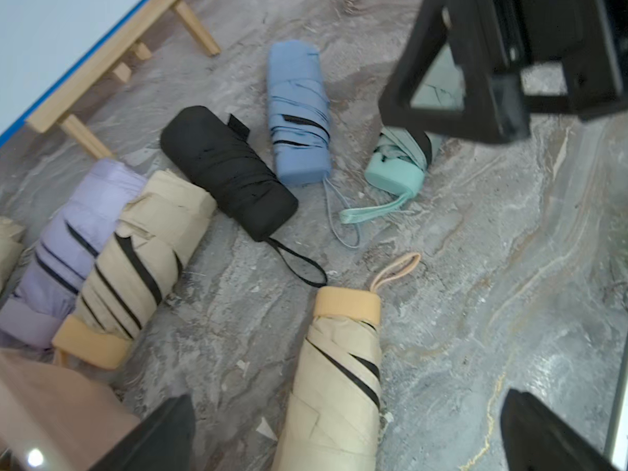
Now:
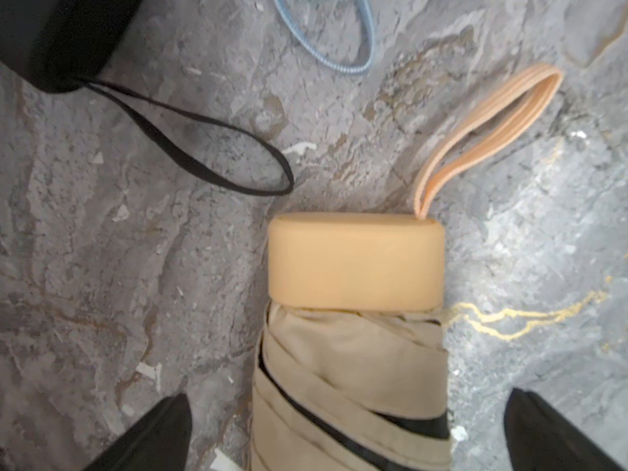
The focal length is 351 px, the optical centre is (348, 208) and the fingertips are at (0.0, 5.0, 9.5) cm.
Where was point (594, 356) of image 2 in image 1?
[450, 376]
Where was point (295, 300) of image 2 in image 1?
[325, 311]
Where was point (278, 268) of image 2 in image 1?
[320, 301]
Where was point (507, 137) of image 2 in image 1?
[403, 273]
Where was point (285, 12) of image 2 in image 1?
[334, 229]
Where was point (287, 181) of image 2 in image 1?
[325, 282]
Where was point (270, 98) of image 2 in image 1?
[323, 254]
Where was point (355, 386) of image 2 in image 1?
[342, 344]
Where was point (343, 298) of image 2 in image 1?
[344, 311]
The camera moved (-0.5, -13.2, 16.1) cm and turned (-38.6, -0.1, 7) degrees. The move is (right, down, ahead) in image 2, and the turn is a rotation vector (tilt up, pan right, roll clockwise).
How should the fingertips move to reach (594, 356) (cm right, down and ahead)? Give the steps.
In image 1: (450, 376)
Lens distortion: small
Without the rotation = (450, 376) rotated by (38.6, 0.1, -7) degrees = (448, 115)
Parallax in y = 115 − 356 = -241 px
Pixels from centre = 115 − 208 = -93 px
Depth = (focal length × move down − pixels from centre × move ahead) / parallax = (351 × (-13.2) − (-93) × 16.1) / (-241) = (-4633.2 − (-1497.3)) / (-241) = -3135.9 / (-241) = 13.0 cm
Right of the camera ≈ 9.2 cm
Down from the camera ≈ 5.1 cm
From the fingertips = (right, down, depth) − fingertips = (9.2, 5.1, 13.0) − (0.0, 5.0, 9.5) = (9.2, 0.1, 3.5) cm
Is that point where the fingertips would close? no
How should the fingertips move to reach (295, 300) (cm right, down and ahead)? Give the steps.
In image 1: (325, 311)
Lens distortion: small
Without the rotation = (325, 311) rotated by (38.6, 0.1, -7) degrees = (323, 67)
Parallax in y = 67 − 300 = -233 px
Pixels from centre = 67 − 208 = -141 px
Depth = (focal length × move down − pixels from centre × move ahead) / parallax = (351 × (-13.2) − (-141) × 16.1) / (-233) = (-4633.2 − (-2270.1)) / (-233) = -2363.1 / (-233) = 10.1 cm
Right of the camera = (x − centre x) × depth / focal length = (295 − 348) × 10.1 / 351 = -1.5 cm
Down from the camera = (y − centre y) × depth / focal length = (300 − 208) × 10.1 / 351 = 2.6 cm
From the fingertips = (right, down, depth) − fingertips = (-1.5, 2.6, 10.1) − (0.0, 5.0, 9.5) = (-1.5, -2.4, 0.6) cm
Is that point where the fingertips would close? no
